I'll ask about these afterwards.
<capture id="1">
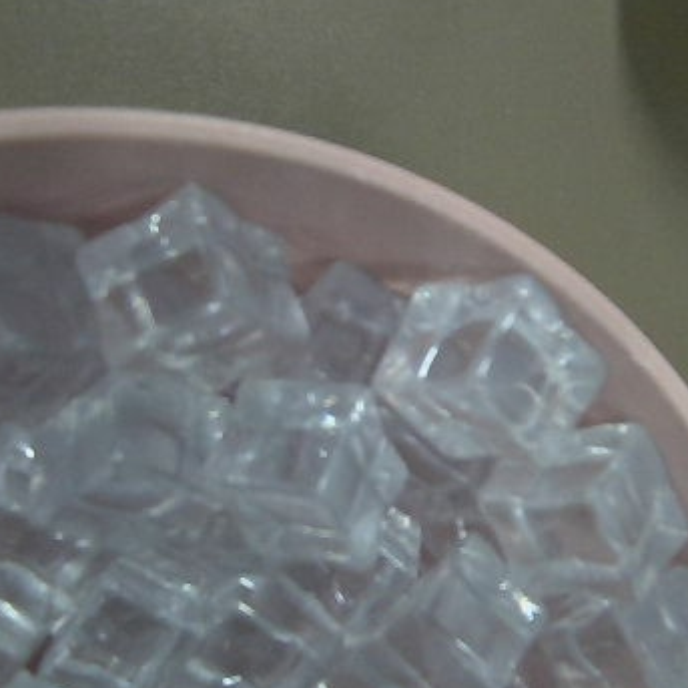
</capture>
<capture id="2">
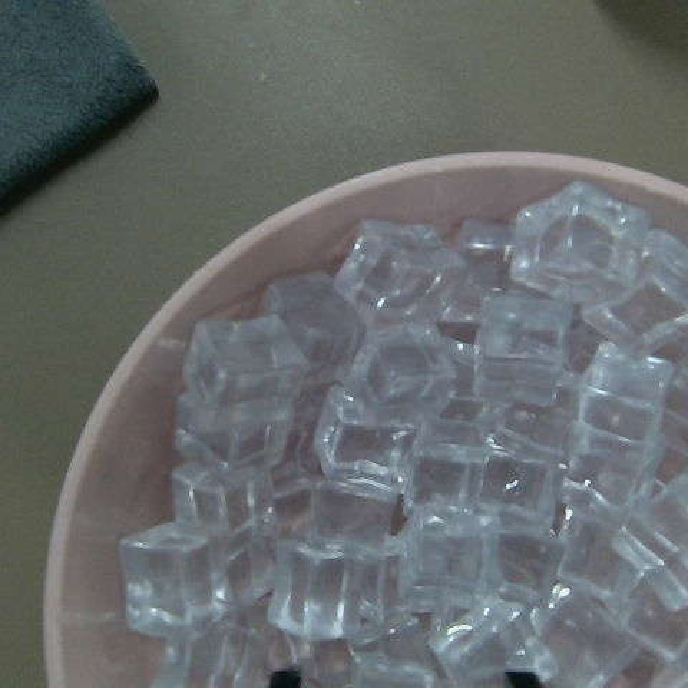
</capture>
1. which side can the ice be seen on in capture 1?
left
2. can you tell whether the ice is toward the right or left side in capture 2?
right
